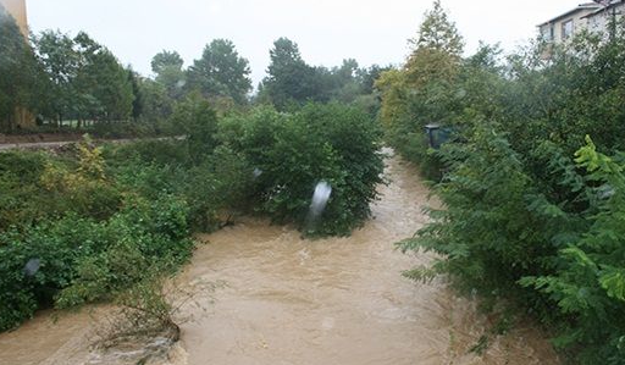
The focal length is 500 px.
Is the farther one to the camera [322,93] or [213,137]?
[322,93]

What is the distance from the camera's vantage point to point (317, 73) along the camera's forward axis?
57585mm

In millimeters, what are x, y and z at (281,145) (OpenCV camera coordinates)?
(-675, -798, 10953)

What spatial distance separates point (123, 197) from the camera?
1032 cm

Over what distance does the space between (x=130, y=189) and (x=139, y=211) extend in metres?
1.69

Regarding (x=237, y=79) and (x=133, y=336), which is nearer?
(x=133, y=336)

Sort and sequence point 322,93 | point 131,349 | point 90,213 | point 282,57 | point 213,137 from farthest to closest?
point 282,57 > point 322,93 > point 213,137 > point 90,213 > point 131,349

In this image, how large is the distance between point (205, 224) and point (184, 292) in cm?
385

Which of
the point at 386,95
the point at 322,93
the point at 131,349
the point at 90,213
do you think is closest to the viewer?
the point at 131,349

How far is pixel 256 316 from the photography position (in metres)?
6.58

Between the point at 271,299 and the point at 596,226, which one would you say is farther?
the point at 271,299

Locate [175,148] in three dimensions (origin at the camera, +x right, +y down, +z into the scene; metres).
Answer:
(-4.14, -1.03, 15.29)

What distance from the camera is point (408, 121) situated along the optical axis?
17850 millimetres

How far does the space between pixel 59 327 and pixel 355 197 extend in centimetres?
656

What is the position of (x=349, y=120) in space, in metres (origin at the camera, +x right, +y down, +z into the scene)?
(0.86, -1.43, 11.52)

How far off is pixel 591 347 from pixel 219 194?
8.39 metres

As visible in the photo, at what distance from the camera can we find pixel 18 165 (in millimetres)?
11648

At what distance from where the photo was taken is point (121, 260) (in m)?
6.89

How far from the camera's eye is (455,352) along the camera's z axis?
5377 mm

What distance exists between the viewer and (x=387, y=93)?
22.4 meters

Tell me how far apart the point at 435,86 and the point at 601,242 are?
37.3 feet

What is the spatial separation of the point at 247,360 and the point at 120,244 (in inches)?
119

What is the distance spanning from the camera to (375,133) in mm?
11848
